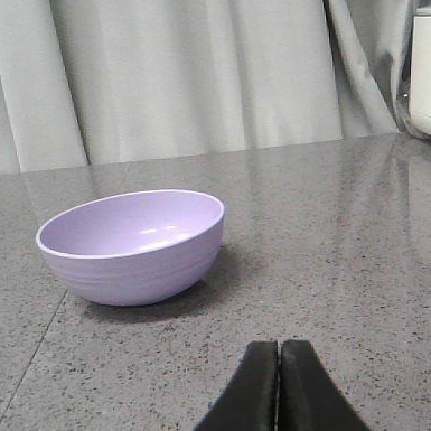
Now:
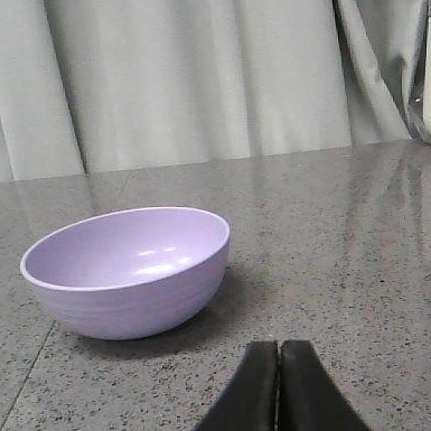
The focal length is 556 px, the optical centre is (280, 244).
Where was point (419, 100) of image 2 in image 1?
[406, 95]
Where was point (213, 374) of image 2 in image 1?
[209, 333]
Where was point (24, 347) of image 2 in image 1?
[38, 314]
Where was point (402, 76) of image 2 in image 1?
[390, 72]
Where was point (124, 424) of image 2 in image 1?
[131, 374]
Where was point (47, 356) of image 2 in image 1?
[60, 321]
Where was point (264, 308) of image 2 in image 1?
[256, 280]
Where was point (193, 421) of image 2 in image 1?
[191, 371]
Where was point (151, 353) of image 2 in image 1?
[154, 317]
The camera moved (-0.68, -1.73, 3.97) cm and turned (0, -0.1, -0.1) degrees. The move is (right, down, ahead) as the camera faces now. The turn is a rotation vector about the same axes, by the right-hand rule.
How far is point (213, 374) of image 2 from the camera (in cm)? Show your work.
Match in image 1: (209, 333)
Lens distortion: small
With the camera's turn undone = (209, 333) rotated by (0, 0.1, 0.1) degrees = (210, 333)
Shift in y = 333 - 374 = -41 px
Pixels from centre = 333 - 244 = 89 px
Depth = (focal length × move down - pixels from centre × move ahead) / shift = (556 × (-1.73) - 89 × 3.97) / (-41) = (-961.88 - 353.33) / (-41) = -1315.21 / (-41) = 32.1 cm
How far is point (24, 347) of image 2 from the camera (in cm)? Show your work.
Match in image 1: (38, 314)
Lens distortion: small
With the camera's turn undone = (38, 314) rotated by (0, 0.1, 0.1) degrees = (39, 314)
Shift in y = 314 - 347 = -33 px
Pixels from centre = 314 - 244 = 70 px
Depth = (focal length × move down - pixels from centre × move ahead) / shift = (556 × (-1.73) - 70 × 3.97) / (-33) = (-961.88 - 277.9) / (-33) = -1239.78 / (-33) = 37.6 cm
